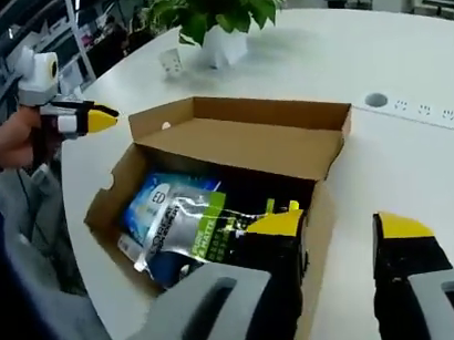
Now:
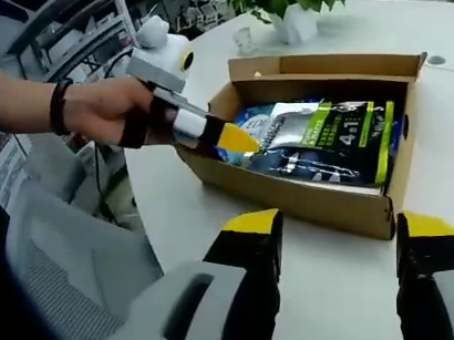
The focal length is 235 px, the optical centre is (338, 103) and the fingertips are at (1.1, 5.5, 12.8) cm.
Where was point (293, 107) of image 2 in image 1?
[191, 188]
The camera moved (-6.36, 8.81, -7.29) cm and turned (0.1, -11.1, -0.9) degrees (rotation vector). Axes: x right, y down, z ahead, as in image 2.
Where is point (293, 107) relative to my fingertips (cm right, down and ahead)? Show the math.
In image 1: (191, 188)
Lens distortion: too large to triangulate
Depth ≈ 30.4 cm
Right of the camera = (x - centre x) × depth / focal length = (293 - 338) × 30.4 / 235 = -5.8 cm
Down from the camera = (y - centre y) × depth / focal length = (107 - 103) × 30.4 / 235 = 0.5 cm
Offset = (right, down, depth) - fingertips = (-5.8, 0.5, 30.4) - (1.1, 5.5, 12.8) = (-6.9, -5.0, 17.6) cm
Between the fingers? no
